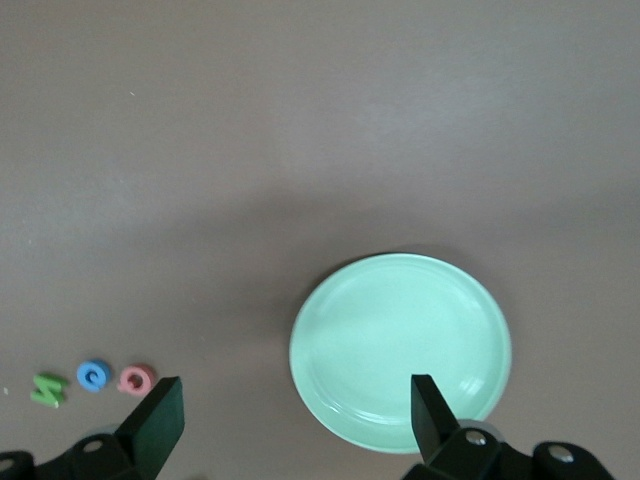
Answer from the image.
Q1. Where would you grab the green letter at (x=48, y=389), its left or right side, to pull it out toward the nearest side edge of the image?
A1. Left.

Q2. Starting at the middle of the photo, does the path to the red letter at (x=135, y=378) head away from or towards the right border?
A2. Away from.

